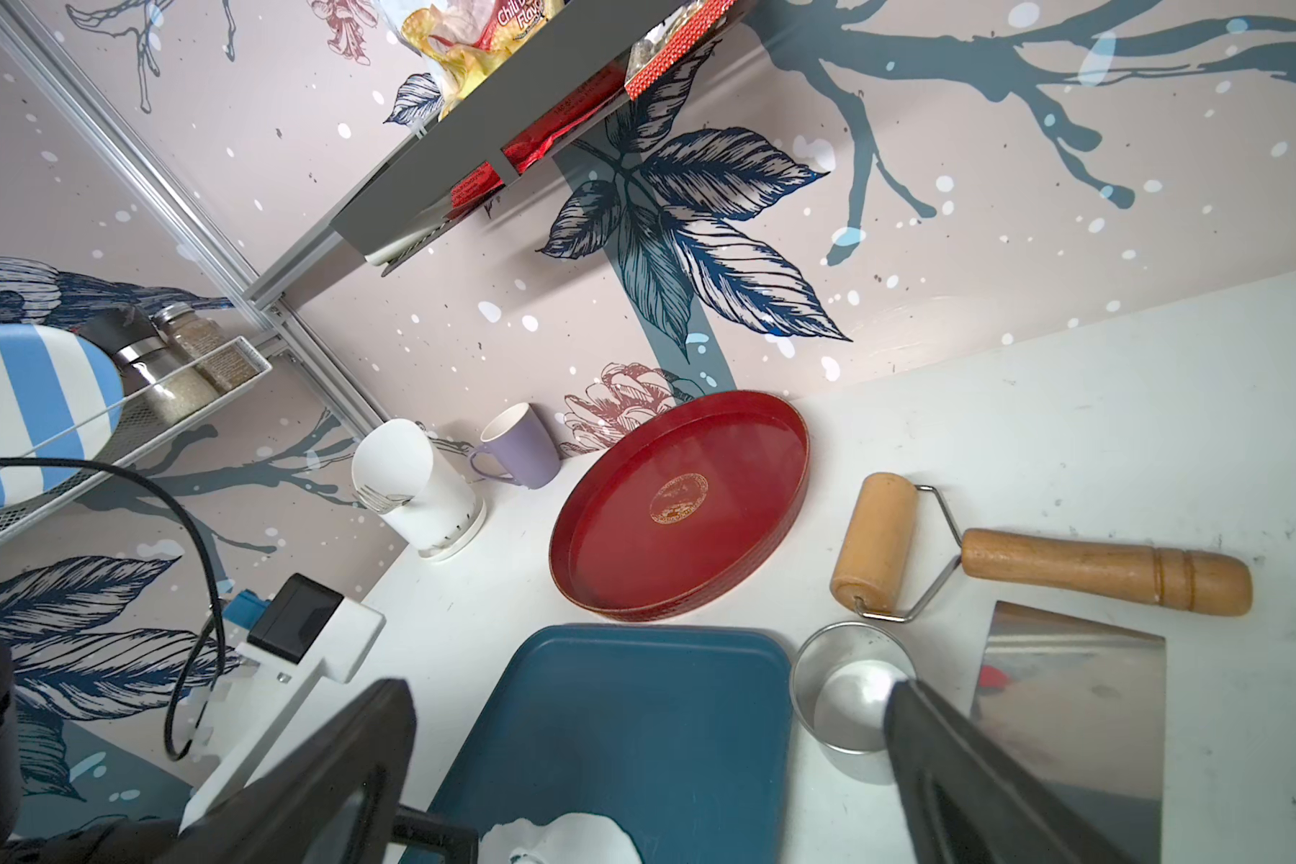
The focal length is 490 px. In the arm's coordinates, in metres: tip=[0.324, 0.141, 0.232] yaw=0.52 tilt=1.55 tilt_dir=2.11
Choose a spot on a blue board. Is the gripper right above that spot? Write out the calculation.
Blue board: at (633, 724)
Going straight down, the gripper lands: below the image
Gap right in the image: about -0.120 m
Gap up in the image: about 0.152 m
Image right, in the arm's axes = (cos(yaw), sin(yaw)) = (cos(0.52), sin(0.52)) = (0.868, 0.497)
Image up, in the arm's axes = (-sin(yaw), cos(yaw)) = (-0.497, 0.868)
Move = gap right * image right + gap up * image up = -0.120 * (0.868, 0.497) + 0.152 * (-0.497, 0.868) = (-0.180, 0.072) m
Target = tip + move = (0.324, 0.141) + (-0.180, 0.072) = (0.144, 0.213) m
Distance to move = sqrt((-0.180)^2 + 0.072^2) = 0.194 m
Lined up (within 0.02 m)? 0.194 >= 0.02, so no
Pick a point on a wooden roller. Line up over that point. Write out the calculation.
Wooden roller: at (1143, 574)
Going straight down, the gripper lands: below the image
Gap right in the image: about 0.185 m
Gap up in the image: about 0.127 m
Image right, in the arm's axes = (cos(yaw), sin(yaw)) = (cos(0.52), sin(0.52)) = (0.868, 0.497)
Image up, in the arm's axes = (-sin(yaw), cos(yaw)) = (-0.497, 0.868)
Move = gap right * image right + gap up * image up = 0.185 * (0.868, 0.497) + 0.127 * (-0.497, 0.868) = (0.097, 0.202) m
Target = tip + move = (0.324, 0.141) + (0.097, 0.202) = (0.421, 0.343) m
Distance to move = sqrt(0.097^2 + 0.202^2) = 0.224 m
Lined up before the move (within 0.02 m)? 0.224 >= 0.02, so no
